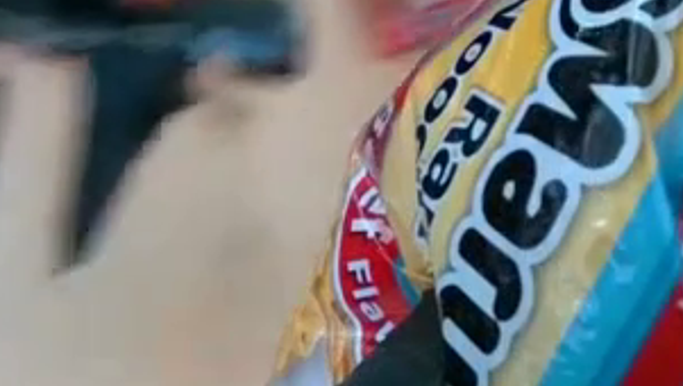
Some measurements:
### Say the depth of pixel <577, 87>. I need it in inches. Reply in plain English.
The distance from the camera to pixel <577, 87> is 2.9 inches.

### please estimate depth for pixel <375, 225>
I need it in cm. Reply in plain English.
In camera coordinates, pixel <375, 225> has a depth of 11.5 centimeters.

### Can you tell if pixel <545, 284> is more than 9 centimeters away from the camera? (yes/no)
no

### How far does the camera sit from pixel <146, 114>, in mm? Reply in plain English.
The distance from the camera to pixel <146, 114> is 262 millimeters.

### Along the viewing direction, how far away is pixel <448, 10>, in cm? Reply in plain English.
Pixel <448, 10> sits 42.6 centimeters from the camera.

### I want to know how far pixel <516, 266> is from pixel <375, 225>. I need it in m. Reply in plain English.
The straight-line distance between pixel <516, 266> and pixel <375, 225> is 0.044 meters.

